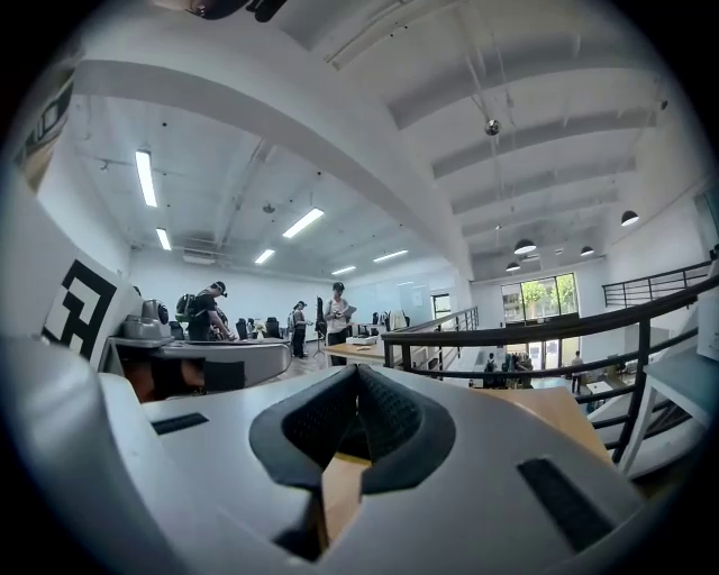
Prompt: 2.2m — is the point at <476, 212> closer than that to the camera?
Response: no

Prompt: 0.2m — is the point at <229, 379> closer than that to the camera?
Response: yes

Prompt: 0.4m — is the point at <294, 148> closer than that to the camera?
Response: no

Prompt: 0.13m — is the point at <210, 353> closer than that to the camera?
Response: yes

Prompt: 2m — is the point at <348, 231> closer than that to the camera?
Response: no

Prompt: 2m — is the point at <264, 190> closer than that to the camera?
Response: no

